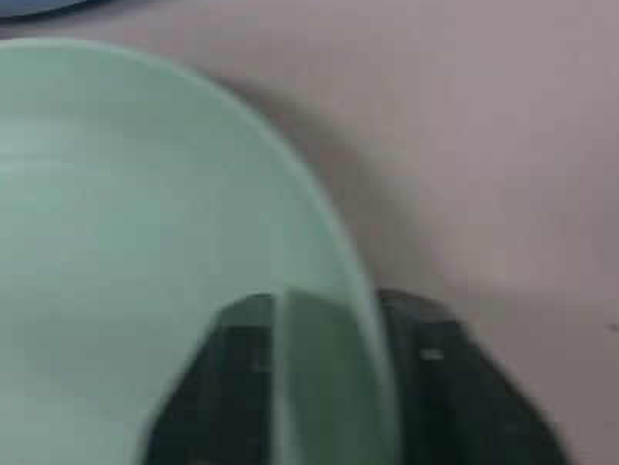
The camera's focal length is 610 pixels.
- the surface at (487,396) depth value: 7.3 centimeters.
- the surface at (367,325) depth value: 8.7 centimeters.
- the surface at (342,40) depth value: 14.3 centimeters.
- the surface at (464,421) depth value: 7.0 centimeters.
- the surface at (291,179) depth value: 10.4 centimeters.
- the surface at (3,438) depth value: 11.1 centimeters.
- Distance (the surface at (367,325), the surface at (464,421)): 2.1 centimeters.
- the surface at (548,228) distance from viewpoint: 11.3 centimeters.
